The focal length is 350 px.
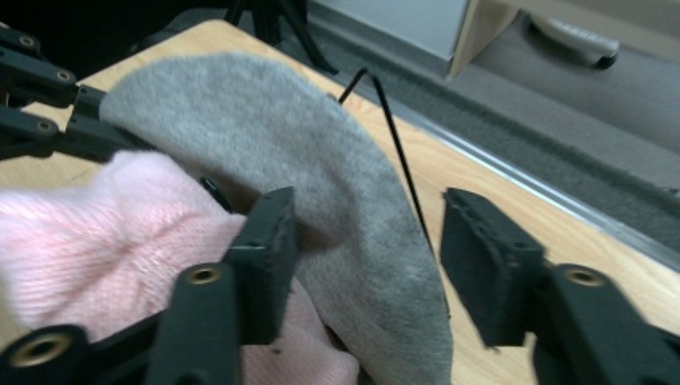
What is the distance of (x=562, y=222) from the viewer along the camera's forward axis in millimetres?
323

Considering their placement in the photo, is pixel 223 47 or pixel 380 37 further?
pixel 380 37

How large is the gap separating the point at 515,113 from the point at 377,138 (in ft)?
3.598

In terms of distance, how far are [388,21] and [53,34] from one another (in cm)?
115.4

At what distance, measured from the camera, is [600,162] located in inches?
44.59

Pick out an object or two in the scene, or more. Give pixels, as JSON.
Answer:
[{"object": "rack wire", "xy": [396, 135]}]

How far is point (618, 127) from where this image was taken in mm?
1226

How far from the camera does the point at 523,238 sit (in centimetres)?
7.6

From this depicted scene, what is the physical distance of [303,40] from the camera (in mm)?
1383

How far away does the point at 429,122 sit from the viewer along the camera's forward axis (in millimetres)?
1236

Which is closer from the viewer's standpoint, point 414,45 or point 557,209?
point 557,209

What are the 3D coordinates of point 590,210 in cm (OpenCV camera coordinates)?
(74.5, 5.5, 102.5)

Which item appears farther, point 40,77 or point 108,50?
point 108,50

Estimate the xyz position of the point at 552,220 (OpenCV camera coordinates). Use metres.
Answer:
(0.199, 0.026, 0.324)

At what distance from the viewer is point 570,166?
3.686 ft

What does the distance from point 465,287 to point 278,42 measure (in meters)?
1.589

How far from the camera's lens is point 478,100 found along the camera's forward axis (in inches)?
51.47

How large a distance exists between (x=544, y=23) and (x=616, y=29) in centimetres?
56.0
